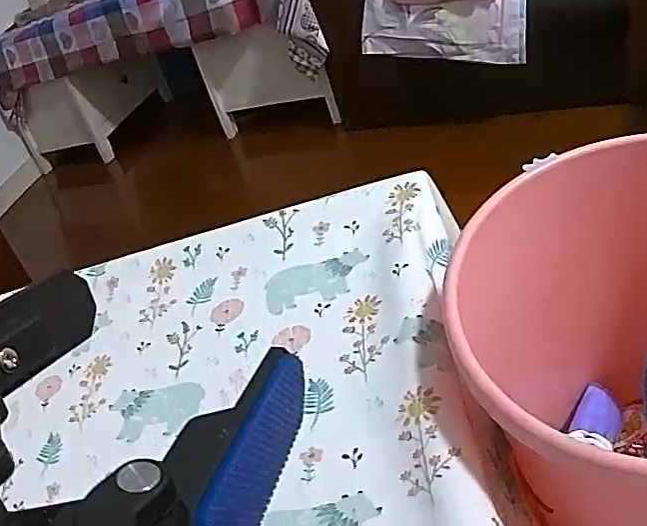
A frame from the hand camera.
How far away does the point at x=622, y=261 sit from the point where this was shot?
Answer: approx. 355 mm
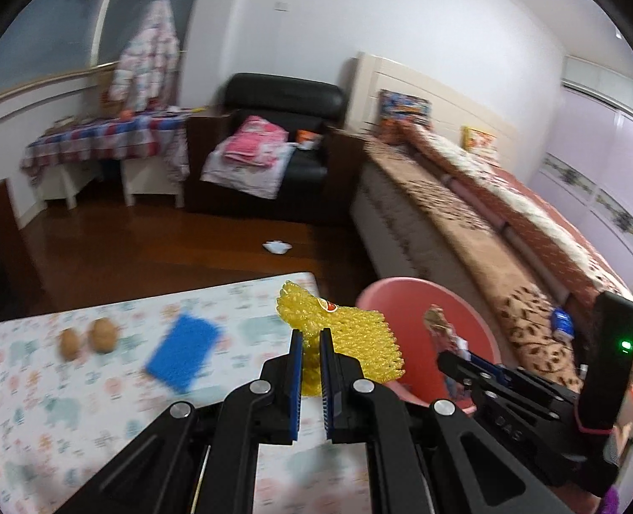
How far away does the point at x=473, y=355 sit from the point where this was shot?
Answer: approx. 176 mm
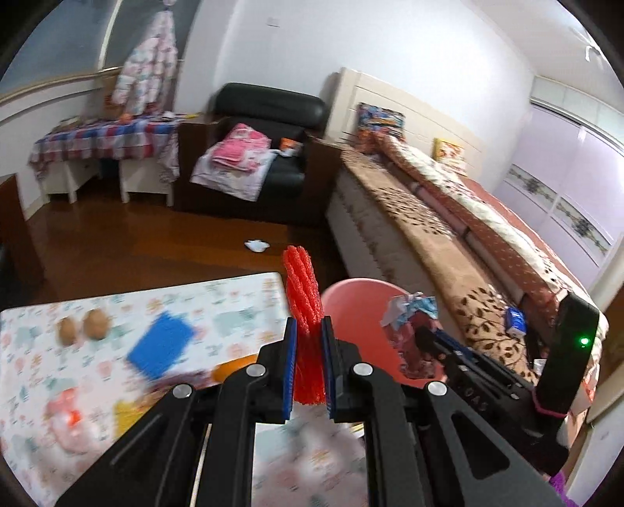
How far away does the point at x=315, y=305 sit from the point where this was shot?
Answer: approx. 129 mm
